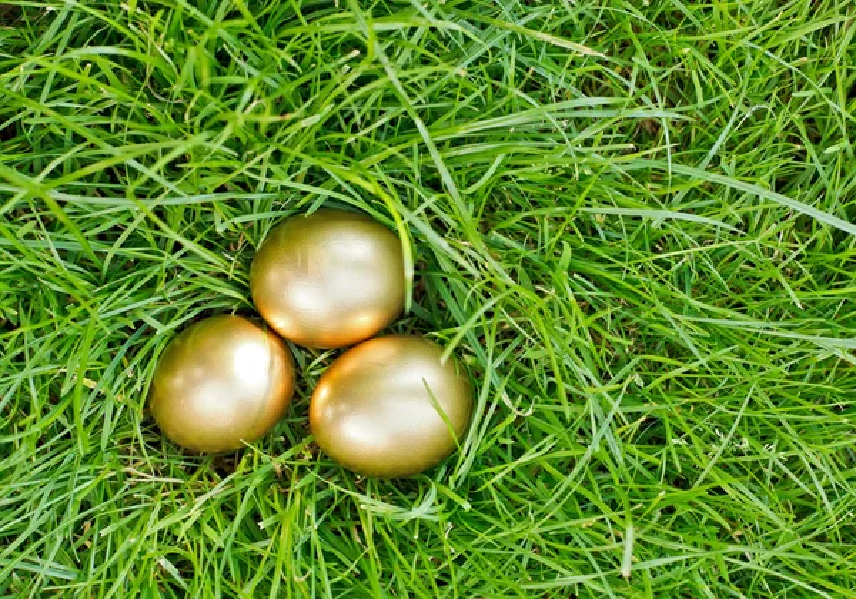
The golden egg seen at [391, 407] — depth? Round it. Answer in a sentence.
The golden egg seen at [391, 407] sits about 42 cm away.

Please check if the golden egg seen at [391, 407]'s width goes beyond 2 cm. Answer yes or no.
yes

